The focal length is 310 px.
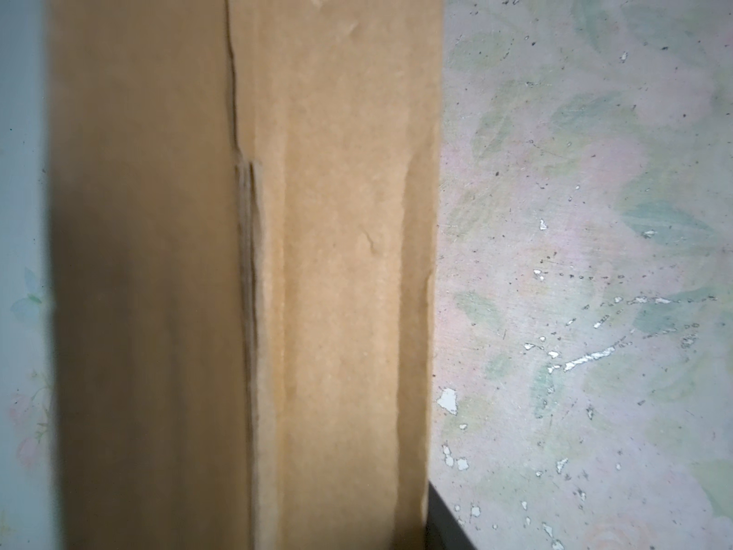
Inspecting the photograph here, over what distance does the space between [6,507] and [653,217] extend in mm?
561

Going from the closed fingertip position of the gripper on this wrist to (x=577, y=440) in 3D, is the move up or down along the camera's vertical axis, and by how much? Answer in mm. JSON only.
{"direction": "down", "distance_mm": 45}

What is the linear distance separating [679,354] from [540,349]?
3.17 inches

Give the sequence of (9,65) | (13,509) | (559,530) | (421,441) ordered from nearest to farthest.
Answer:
1. (421,441)
2. (559,530)
3. (13,509)
4. (9,65)

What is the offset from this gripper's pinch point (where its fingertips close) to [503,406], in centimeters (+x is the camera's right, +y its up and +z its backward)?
(10.4, -2.8, -12.9)

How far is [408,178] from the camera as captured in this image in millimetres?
74

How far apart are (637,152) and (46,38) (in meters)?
0.487

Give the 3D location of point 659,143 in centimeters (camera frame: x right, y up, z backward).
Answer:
(18.7, 7.8, -23.0)

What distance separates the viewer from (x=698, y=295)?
219 millimetres

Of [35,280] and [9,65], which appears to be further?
[9,65]

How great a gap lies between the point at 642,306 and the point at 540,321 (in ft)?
0.201

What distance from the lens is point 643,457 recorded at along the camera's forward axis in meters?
0.211

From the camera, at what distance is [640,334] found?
21.8 centimetres

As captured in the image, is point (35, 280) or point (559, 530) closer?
point (559, 530)

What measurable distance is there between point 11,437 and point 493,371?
1.368 feet

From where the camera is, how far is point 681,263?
0.222m

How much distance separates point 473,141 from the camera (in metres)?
0.237

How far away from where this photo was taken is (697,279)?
0.220m

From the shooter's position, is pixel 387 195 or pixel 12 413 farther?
pixel 12 413

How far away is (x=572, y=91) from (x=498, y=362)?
0.590 ft

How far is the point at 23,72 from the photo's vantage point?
26.8 cm

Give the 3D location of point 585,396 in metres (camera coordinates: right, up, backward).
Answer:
(0.144, -0.076, -0.216)

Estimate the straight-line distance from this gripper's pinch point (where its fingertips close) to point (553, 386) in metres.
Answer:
0.187

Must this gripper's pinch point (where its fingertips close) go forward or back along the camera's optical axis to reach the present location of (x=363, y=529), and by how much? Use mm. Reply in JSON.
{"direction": "back", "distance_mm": 25}

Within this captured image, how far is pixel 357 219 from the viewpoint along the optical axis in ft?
0.231

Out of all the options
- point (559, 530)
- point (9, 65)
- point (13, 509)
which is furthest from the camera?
point (9, 65)

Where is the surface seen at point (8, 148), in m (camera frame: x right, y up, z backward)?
(-0.333, 0.111, -0.263)
